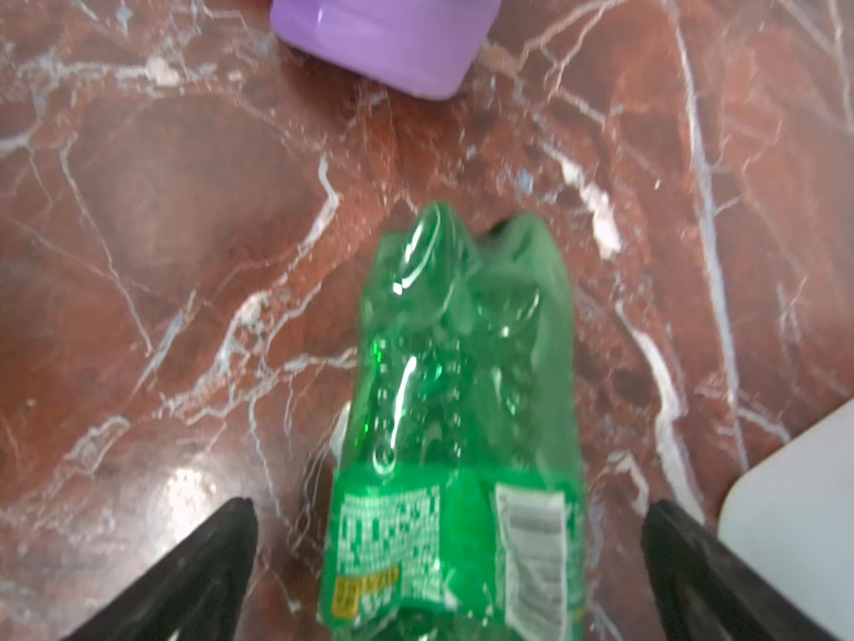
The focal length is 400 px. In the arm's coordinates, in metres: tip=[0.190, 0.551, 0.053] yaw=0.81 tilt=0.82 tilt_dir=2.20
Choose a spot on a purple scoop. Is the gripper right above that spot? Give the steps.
Purple scoop: pixel (390, 7)
Where the gripper would land: (418, 496)
Offset right in the picture ≈ -0.017 m
Offset up in the picture ≈ 0.180 m
Picture right, in the arm's axes = (cos(yaw), sin(yaw)) = (cos(0.81), sin(0.81)) = (0.689, 0.724)
Picture up, in the arm's axes = (-sin(yaw), cos(yaw)) = (-0.724, 0.689)
Move = offset right · picture right + offset up · picture up = -0.017 · (0.689, 0.724) + 0.180 · (-0.724, 0.689) = (-0.142, 0.112) m
Goal = tip + move = (0.190, 0.551) + (-0.142, 0.112) = (0.048, 0.663) m
Distance to move = √((-0.142)² + 0.112²) = 0.181 m
Lined up (within 0.02 m)? 0.181 ≥ 0.02, so no
